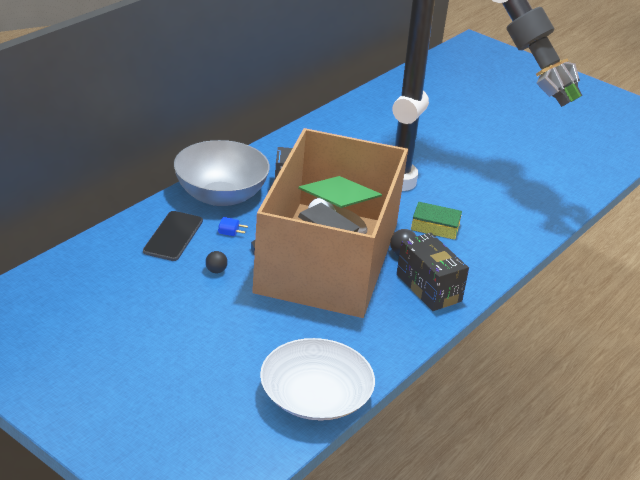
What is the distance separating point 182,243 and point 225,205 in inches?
5.45

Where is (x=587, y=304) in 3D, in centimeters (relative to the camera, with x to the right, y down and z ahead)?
(83.9, 20.2, 335.2)

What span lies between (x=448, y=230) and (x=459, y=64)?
761 millimetres

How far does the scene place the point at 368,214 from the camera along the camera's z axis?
2072 mm

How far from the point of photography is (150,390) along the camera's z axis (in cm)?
165.4

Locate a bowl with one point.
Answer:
(317, 378)

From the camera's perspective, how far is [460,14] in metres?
5.094

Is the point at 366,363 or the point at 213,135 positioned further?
the point at 213,135

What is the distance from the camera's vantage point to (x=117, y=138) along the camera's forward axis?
6.756 feet

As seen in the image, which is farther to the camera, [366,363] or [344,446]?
[344,446]

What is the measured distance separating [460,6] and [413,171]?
10.495 ft

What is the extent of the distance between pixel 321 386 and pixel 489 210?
63.6 cm

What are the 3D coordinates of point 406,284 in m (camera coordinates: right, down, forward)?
(0.155, 0.080, 1.919)

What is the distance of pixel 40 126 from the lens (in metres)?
1.887

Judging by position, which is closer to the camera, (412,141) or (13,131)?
(13,131)

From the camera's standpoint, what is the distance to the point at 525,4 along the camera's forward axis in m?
1.918

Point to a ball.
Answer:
[216, 262]

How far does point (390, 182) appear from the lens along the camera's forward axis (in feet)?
6.624

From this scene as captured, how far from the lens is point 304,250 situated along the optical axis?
1.786 metres
